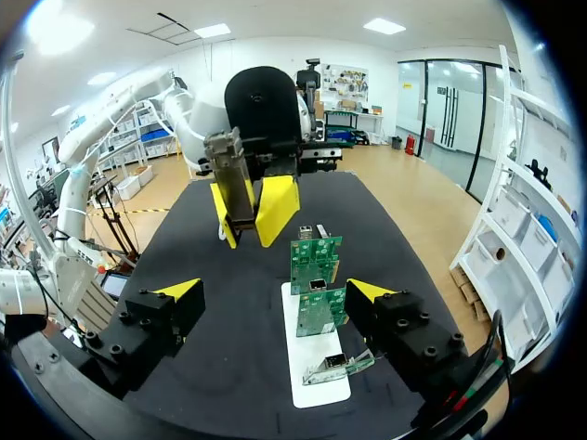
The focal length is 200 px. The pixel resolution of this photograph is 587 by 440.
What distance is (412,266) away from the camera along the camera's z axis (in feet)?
1.227

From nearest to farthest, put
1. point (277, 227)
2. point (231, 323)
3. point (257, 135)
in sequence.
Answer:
point (277, 227) → point (257, 135) → point (231, 323)

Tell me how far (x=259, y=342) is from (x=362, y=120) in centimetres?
495.8

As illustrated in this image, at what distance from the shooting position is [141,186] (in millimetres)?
2414

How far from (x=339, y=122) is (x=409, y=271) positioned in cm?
432.5

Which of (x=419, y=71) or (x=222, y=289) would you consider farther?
(x=419, y=71)

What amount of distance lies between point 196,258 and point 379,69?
5.259 meters

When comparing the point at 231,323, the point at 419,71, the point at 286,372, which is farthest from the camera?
the point at 419,71

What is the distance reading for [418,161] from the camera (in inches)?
132.09

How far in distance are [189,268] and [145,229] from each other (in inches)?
70.94

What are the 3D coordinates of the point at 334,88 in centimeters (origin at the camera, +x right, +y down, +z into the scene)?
(97.9, -294.0, 363.0)

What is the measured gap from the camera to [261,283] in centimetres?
35.4

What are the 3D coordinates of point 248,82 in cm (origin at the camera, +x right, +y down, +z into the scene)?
(-3.8, -12.0, 13.7)

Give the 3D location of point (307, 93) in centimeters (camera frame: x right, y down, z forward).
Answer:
(20.1, -156.9, 206.7)

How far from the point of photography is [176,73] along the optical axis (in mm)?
2850

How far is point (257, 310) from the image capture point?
306 millimetres

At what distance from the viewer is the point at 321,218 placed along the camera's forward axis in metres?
0.525

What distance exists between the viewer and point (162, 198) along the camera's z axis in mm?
2125

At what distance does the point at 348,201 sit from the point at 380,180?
2218mm

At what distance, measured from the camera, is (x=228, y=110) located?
0.503 ft

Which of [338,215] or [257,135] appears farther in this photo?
[338,215]

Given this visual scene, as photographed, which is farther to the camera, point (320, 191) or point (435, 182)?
point (435, 182)

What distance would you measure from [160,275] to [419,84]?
16.801 ft
